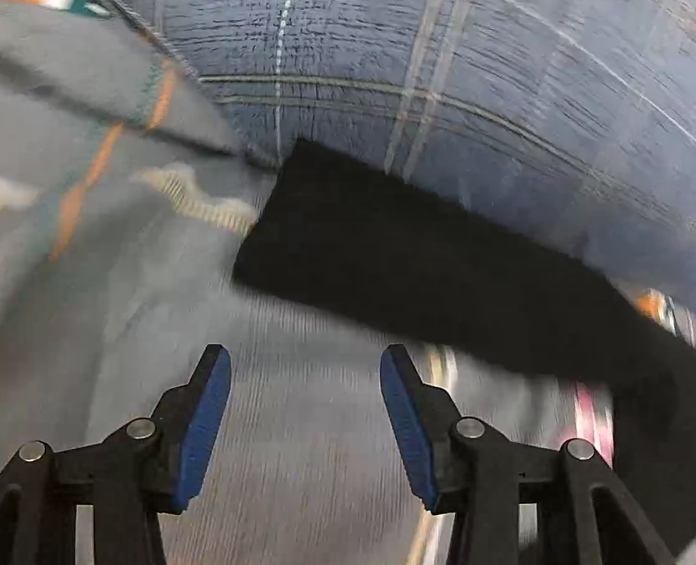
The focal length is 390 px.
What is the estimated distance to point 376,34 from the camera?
194 mm

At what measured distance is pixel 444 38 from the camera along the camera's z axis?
0.639 ft

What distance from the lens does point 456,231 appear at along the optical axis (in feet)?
0.828

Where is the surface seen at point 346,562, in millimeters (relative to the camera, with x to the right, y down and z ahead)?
(4, 145, 160)

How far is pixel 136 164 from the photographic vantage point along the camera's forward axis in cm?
15.2

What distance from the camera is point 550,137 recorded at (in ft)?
0.799

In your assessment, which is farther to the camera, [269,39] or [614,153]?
[614,153]

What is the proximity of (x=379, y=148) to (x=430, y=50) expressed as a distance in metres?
0.081

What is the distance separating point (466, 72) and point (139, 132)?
19.7 centimetres

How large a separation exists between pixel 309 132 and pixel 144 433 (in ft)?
0.749

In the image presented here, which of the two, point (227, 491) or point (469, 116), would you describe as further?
point (469, 116)

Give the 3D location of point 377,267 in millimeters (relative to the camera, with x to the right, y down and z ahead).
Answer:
(17, -9, 225)

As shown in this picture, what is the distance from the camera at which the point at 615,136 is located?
237 millimetres

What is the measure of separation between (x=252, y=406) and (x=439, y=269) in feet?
0.450

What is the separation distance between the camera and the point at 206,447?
0.277 ft

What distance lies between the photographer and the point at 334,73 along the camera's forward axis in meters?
0.214

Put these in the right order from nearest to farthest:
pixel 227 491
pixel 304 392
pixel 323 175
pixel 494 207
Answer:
pixel 227 491 → pixel 304 392 → pixel 323 175 → pixel 494 207

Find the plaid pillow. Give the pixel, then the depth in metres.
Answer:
[464, 20], 0.186 metres
